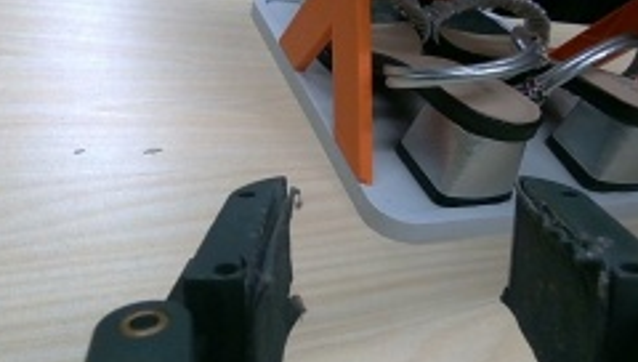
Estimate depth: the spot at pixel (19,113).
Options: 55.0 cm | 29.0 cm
29.0 cm
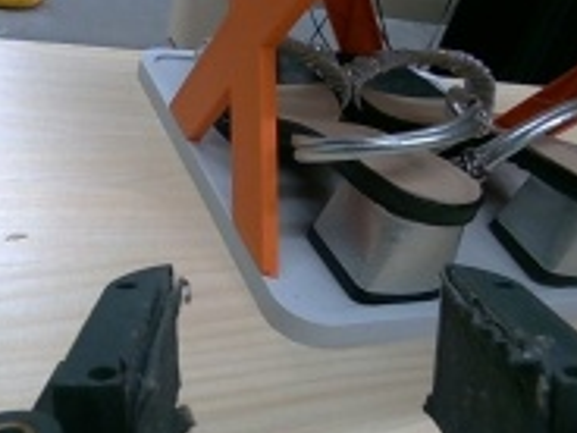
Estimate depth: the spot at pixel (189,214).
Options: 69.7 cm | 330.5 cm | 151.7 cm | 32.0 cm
32.0 cm
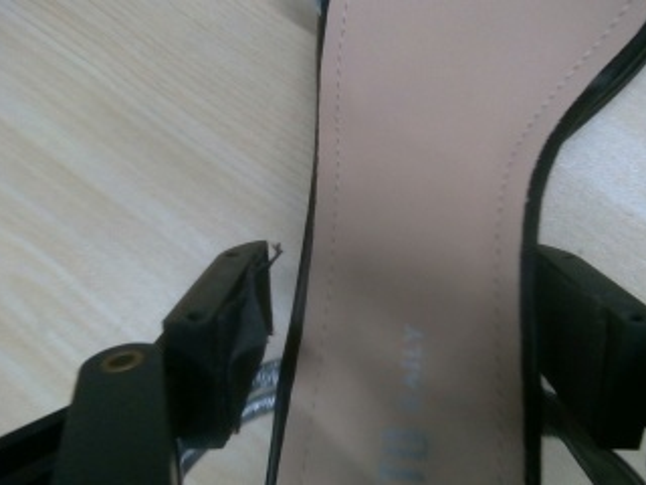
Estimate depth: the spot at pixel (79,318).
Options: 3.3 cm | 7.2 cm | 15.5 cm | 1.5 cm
15.5 cm
